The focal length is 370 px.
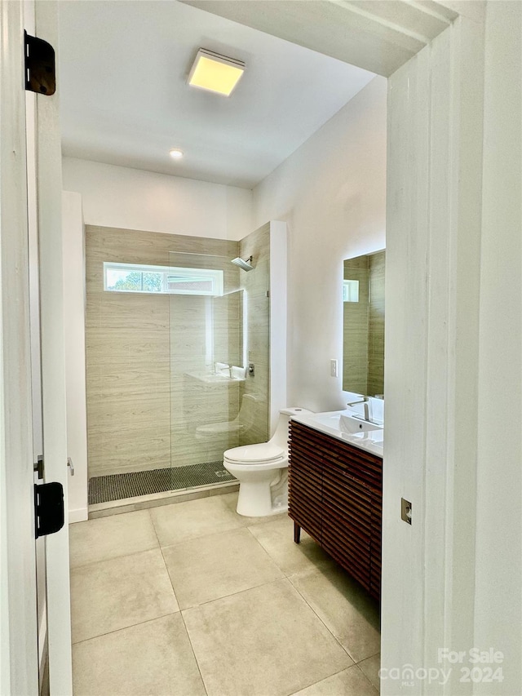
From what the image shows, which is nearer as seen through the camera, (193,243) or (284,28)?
(284,28)

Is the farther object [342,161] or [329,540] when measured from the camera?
[342,161]

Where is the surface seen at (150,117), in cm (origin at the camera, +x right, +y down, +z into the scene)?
(-74, -154, 249)

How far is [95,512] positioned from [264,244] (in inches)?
96.0

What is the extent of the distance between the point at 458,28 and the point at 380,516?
1552 mm

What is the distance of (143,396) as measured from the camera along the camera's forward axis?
11.1 ft

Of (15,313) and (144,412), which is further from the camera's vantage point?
(144,412)

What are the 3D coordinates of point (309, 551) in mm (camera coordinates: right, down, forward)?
(293, 1227, 2252)

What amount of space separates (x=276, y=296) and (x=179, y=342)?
3.19 feet

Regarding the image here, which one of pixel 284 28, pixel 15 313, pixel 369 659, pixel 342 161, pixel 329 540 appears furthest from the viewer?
pixel 342 161

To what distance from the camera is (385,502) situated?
0.98m

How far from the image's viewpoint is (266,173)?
3350 mm

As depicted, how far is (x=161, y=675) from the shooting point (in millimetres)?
1439

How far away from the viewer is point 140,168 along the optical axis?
3.27m

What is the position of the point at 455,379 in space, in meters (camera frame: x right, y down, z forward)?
(0.42, 0.07, 0.81)

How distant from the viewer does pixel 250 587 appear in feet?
6.32

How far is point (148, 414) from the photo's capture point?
3.41m

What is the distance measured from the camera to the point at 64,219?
255cm

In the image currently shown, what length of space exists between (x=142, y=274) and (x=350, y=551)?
8.89 ft

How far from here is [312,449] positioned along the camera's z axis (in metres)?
2.06

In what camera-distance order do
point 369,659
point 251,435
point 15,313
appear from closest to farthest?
point 15,313 → point 369,659 → point 251,435

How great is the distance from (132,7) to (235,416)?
109 inches

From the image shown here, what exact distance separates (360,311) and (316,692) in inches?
70.5
